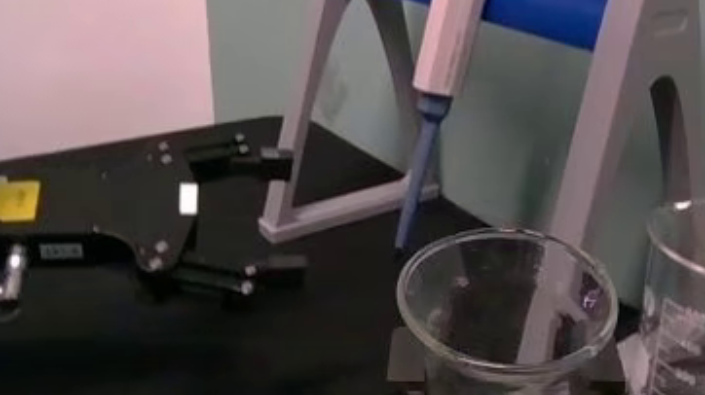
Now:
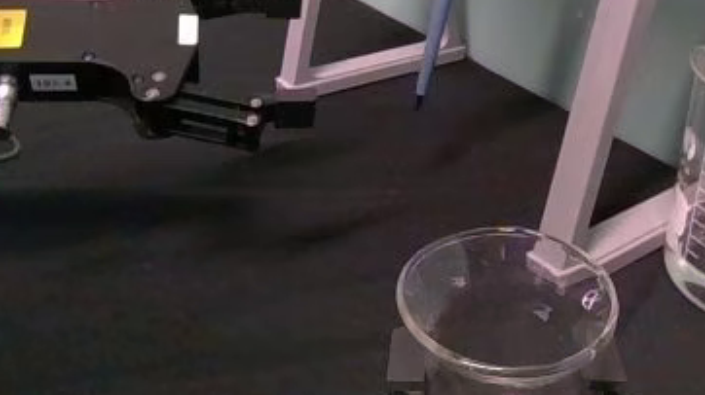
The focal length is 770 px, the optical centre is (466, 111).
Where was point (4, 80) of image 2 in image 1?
[17, 251]
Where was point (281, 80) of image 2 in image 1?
[264, 222]
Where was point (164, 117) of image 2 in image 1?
[164, 284]
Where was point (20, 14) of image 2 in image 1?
[34, 186]
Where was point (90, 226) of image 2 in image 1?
[78, 378]
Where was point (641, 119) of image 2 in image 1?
[606, 263]
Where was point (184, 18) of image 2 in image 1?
[184, 187]
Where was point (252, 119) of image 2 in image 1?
[246, 286]
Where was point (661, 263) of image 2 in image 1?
out of view
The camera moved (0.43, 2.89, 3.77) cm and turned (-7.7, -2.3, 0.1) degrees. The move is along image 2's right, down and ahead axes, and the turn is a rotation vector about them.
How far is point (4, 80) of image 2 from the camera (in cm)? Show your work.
In image 1: (17, 251)
Lens distortion: small
With the camera's turn undone = (17, 251) rotated by (7.7, 2.3, -0.1) degrees = (64, 145)
Shift in y = 145 − 80 = 65 px
Pixels from centre = 145 − 111 = 34 px
Depth = (focal length × move down − pixels from centre × move ahead) ÷ shift = (770 × 2.89 − 34 × 3.77) ÷ 65 = (2225.3 − 128.18) ÷ 65 = 2097.12 ÷ 65 = 32.3 cm
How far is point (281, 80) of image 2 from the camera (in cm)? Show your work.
In image 1: (264, 222)
Lens distortion: small
With the camera's turn undone = (264, 222) rotated by (7.7, 2.3, -0.1) degrees = (299, 118)
Shift in y = 118 − 80 = 38 px
Pixels from centre = 118 − 111 = 7 px
Depth = (focal length × move down − pixels from centre × move ahead) ÷ shift = (770 × 2.89 − 7 × 3.77) ÷ 38 = (2225.3 − 26.39) ÷ 38 = 2198.91 ÷ 38 = 57.9 cm
